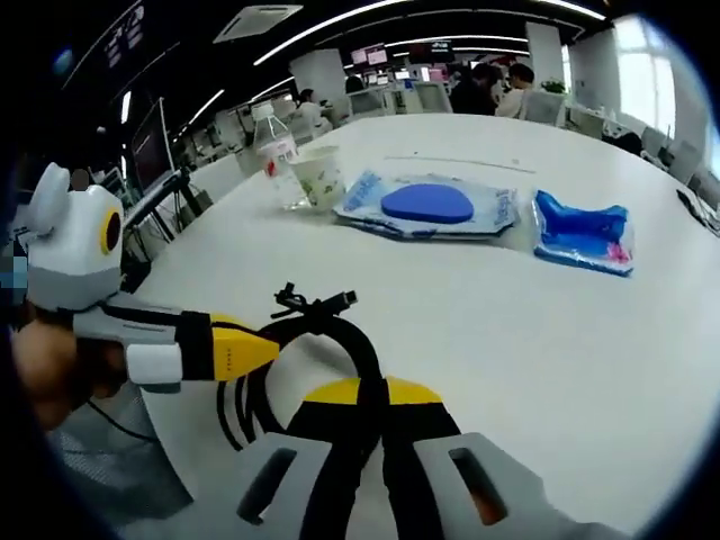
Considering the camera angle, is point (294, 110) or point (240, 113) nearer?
point (294, 110)

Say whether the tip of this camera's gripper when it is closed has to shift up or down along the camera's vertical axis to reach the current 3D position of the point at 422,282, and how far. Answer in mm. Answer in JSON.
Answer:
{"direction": "up", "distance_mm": 48}

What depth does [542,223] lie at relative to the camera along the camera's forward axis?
18.2 centimetres

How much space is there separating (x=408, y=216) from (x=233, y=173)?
208.0 centimetres

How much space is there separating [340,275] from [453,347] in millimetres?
124

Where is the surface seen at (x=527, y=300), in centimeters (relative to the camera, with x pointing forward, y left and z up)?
(15.7, -12.4, -2.1)

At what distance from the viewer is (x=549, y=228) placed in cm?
18.7

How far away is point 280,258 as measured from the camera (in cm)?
26.7

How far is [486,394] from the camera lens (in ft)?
0.40

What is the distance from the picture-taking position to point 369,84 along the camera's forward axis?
2724mm

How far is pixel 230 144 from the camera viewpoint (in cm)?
387.7

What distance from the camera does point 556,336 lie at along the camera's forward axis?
0.424ft

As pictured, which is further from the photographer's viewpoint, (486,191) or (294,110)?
(294,110)

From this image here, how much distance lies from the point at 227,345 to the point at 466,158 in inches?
17.45

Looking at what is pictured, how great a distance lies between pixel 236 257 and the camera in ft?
0.98

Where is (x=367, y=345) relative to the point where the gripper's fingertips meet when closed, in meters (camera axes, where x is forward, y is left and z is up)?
(0.012, 0.013, 0.012)

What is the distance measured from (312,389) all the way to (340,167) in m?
0.26

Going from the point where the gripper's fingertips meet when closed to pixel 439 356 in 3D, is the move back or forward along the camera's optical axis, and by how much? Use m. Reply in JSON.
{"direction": "forward", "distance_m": 0.020}

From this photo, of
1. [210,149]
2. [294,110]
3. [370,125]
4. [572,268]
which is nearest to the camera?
[572,268]

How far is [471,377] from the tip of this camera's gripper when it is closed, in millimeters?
55

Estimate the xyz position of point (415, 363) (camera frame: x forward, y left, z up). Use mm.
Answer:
(148, -30, -60)

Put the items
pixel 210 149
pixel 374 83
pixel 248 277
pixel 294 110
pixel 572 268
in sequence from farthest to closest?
pixel 210 149
pixel 374 83
pixel 294 110
pixel 248 277
pixel 572 268

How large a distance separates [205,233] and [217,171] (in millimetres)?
1707

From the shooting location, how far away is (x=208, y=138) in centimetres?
350.9

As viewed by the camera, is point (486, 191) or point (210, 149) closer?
point (486, 191)

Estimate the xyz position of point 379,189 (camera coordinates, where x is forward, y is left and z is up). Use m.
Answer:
(0.309, -0.013, 0.115)

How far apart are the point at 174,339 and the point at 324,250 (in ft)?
0.62
